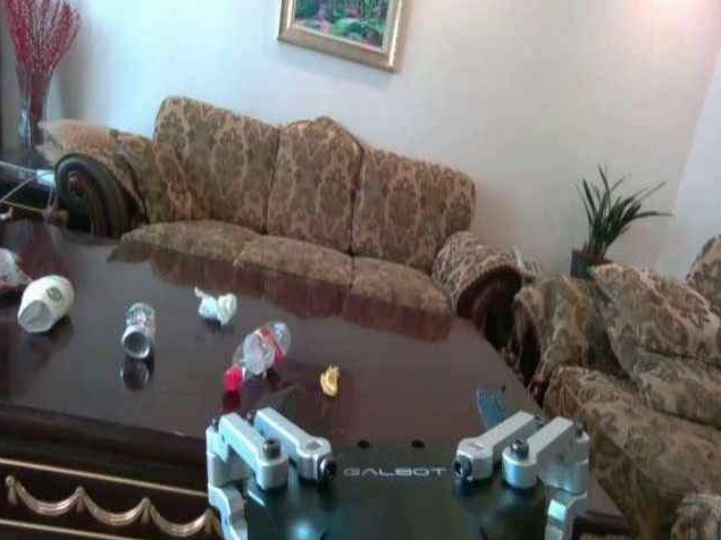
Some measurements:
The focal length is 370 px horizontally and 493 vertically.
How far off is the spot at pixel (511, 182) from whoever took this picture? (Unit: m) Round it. I'd say 2.71 metres.
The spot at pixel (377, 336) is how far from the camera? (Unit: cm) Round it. 114 centimetres from the camera.
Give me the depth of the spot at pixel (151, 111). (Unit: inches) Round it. It's about 102 inches away.
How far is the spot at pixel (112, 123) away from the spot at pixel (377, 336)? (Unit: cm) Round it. Estimated: 247 centimetres.
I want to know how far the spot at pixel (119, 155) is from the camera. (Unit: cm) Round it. 189 centimetres or so.
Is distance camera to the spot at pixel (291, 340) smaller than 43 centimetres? No
